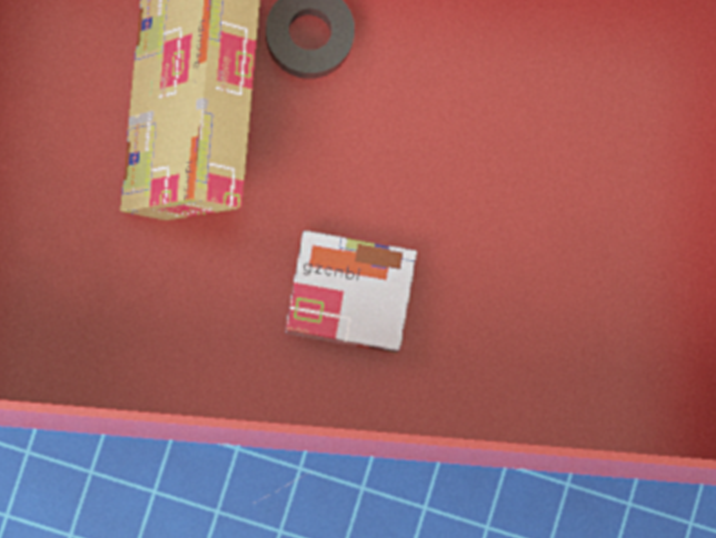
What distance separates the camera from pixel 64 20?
4.446ft

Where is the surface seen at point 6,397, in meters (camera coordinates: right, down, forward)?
(-0.256, 0.093, 1.312)

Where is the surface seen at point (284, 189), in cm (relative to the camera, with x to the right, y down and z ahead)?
(-5.5, -5.9, 135.0)

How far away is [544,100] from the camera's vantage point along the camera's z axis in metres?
1.375

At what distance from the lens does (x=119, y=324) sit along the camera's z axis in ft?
4.351

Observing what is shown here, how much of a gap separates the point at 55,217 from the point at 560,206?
377 mm

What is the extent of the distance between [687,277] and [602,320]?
0.242ft

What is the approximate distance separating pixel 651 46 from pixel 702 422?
28.9 centimetres

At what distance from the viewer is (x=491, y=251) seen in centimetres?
135.6

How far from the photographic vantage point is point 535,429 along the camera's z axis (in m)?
1.339

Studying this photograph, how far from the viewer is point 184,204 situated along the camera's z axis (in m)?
1.268

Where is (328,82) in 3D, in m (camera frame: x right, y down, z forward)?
(-0.023, -0.140, 1.364)

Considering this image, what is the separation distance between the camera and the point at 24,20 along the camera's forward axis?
4.438 feet

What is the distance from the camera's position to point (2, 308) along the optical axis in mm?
1321

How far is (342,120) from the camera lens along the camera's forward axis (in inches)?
53.58
